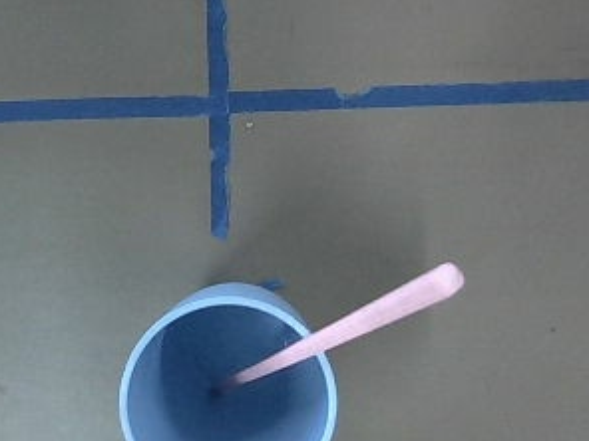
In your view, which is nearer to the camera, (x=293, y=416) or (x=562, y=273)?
(x=293, y=416)

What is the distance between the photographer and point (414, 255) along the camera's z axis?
43.6 centimetres

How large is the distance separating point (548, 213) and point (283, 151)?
12.4 centimetres

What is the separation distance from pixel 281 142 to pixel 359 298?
0.082m

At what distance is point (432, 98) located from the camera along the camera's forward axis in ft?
1.414

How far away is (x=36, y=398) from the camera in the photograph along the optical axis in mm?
443

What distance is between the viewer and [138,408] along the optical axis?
350mm

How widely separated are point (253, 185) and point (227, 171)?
0.014m

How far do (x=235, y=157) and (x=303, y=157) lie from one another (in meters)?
0.032

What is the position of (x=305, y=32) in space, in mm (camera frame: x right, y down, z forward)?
(5, -87, 430)

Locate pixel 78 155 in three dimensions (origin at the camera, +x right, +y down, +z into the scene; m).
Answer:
(-0.103, -0.031, 0.435)

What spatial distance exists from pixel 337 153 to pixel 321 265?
0.053m

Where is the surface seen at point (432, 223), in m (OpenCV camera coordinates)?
(0.063, 0.001, 0.435)

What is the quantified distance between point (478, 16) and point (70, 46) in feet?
0.623

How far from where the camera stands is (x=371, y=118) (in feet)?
1.418

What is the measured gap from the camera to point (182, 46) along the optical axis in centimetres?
43.1

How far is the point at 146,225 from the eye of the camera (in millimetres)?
437

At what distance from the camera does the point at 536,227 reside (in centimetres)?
43.4

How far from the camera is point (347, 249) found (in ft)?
1.432
